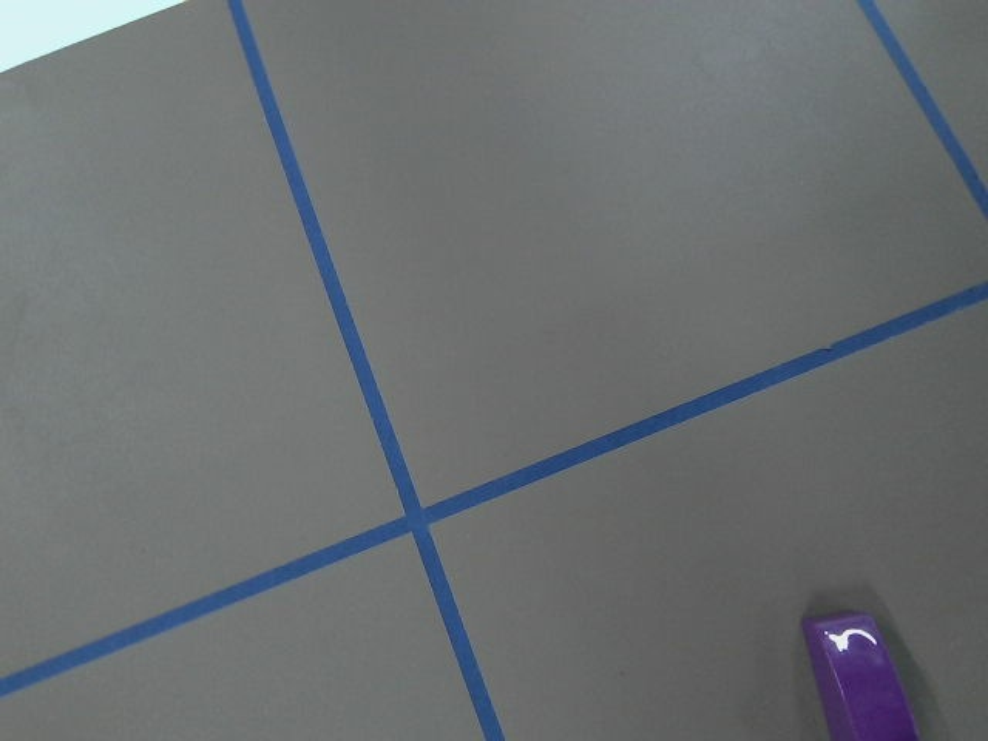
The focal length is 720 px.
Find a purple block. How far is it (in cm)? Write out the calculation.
Position in the image: (866, 706)
Edges: (818, 691), (894, 670)
Size in the image = √((894 − 818)² + (691 − 670)²) = 79 px
Physical size ≈ 4.1 cm
Depth = focal length × physical size / size in the image = 720 × 4.1 / 79 = 37.4 cm
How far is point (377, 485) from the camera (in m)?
0.432
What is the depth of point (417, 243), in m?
0.465
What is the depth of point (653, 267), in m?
0.454
